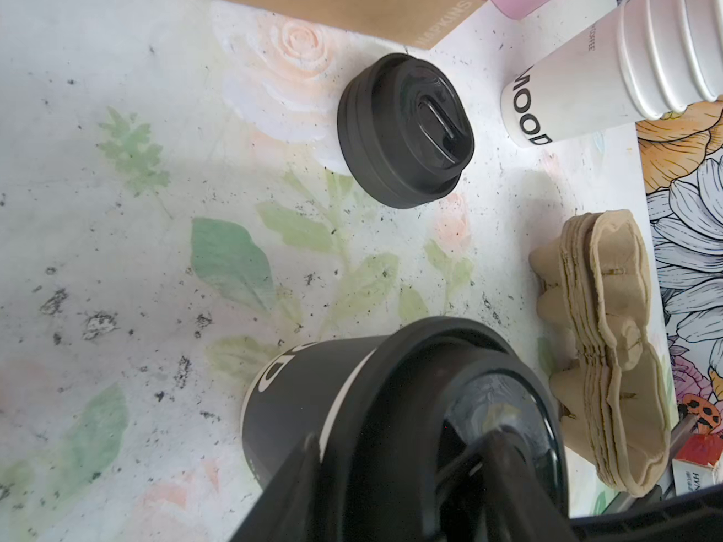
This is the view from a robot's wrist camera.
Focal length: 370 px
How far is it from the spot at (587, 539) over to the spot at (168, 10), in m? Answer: About 0.256 m.
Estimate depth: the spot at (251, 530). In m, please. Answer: About 0.071 m.
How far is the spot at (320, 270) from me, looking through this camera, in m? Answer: About 0.214 m.
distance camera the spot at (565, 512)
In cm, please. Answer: About 11.0 cm.
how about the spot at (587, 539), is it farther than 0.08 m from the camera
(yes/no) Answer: Yes.
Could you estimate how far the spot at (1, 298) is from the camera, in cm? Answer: About 14.7 cm.
